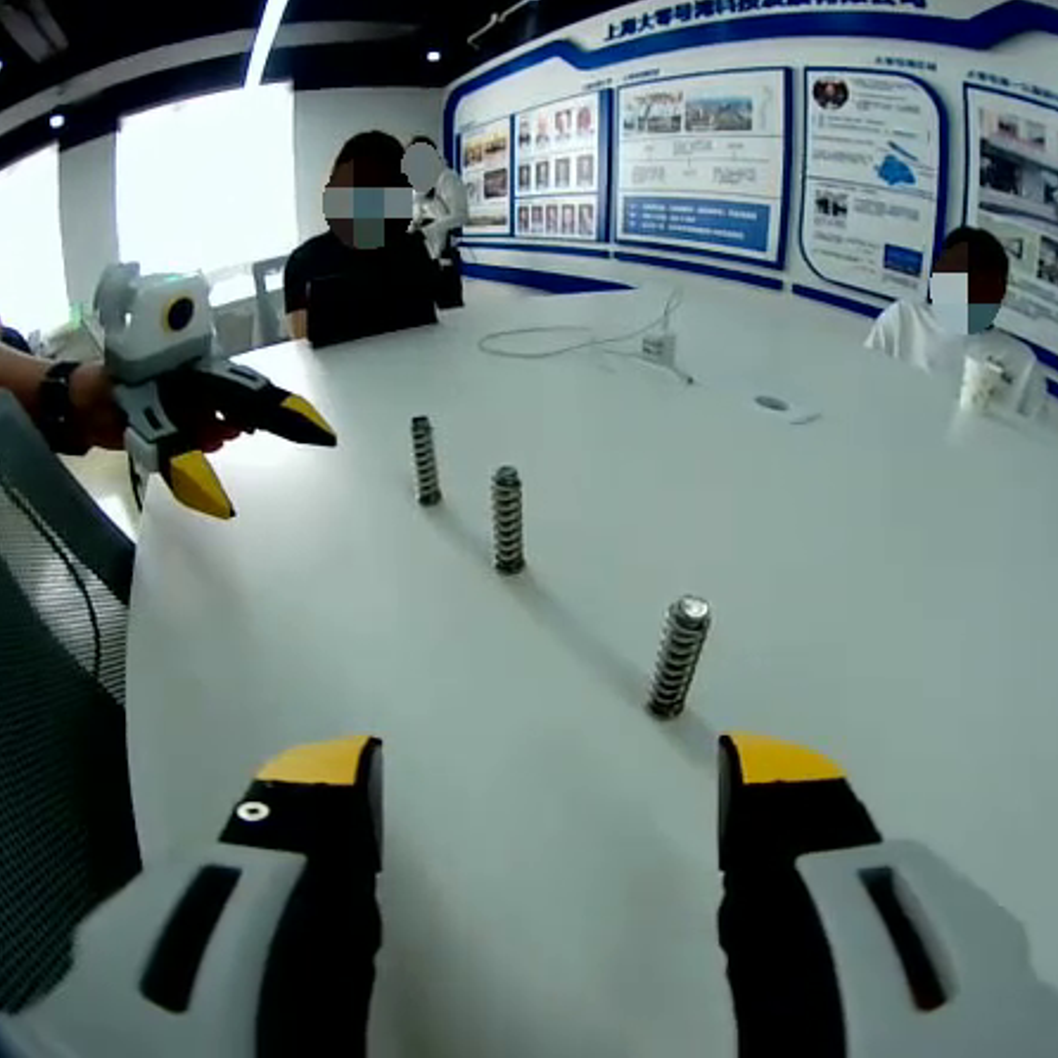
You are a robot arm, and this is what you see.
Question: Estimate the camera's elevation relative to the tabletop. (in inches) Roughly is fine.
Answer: 7

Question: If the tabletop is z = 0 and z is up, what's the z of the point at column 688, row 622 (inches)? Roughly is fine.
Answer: 2

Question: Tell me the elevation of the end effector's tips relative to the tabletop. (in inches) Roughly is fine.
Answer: 2

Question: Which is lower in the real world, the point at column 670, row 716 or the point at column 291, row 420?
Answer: point at column 670, row 716

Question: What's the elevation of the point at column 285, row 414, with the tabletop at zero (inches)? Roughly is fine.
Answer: 3

